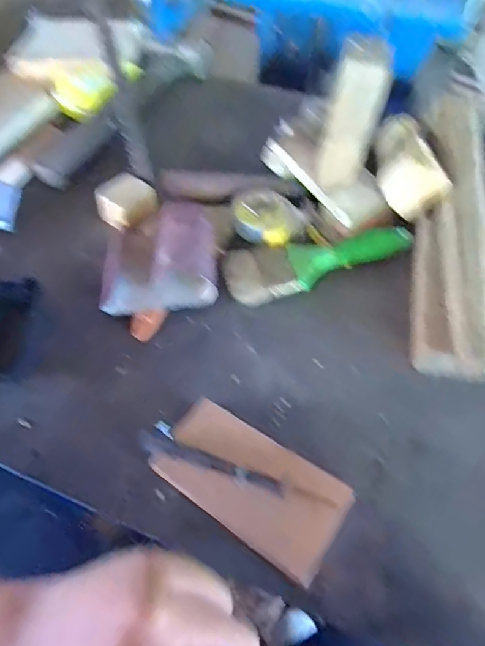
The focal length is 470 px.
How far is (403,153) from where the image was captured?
18.99 inches

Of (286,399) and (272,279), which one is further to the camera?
(272,279)

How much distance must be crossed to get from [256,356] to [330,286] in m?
0.112

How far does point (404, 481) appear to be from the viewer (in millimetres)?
361

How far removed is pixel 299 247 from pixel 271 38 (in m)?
0.584

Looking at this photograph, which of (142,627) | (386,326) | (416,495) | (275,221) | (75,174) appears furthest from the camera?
(75,174)

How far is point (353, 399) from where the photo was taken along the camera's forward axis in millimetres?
404

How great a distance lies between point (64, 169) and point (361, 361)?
0.420 m

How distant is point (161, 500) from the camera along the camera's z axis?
1.145 feet

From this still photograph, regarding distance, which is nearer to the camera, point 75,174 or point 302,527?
point 302,527

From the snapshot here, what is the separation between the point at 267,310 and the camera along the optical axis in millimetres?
448

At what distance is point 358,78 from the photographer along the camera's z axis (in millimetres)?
416

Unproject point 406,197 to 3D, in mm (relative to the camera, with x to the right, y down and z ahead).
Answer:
(165, -127, 475)

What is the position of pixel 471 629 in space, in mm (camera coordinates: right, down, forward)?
(148, 198, 305)

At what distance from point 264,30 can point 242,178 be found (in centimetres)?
48.3

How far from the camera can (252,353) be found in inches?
16.73

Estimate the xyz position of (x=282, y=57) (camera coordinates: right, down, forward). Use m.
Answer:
(0.076, -0.505, 0.896)

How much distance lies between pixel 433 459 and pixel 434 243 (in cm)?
20.3

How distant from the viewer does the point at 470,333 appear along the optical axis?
36.7 cm

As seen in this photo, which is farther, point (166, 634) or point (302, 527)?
point (302, 527)

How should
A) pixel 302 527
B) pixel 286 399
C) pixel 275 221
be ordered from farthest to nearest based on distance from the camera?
pixel 275 221
pixel 286 399
pixel 302 527

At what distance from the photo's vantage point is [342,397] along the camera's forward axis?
0.405 metres

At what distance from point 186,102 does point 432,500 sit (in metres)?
0.650
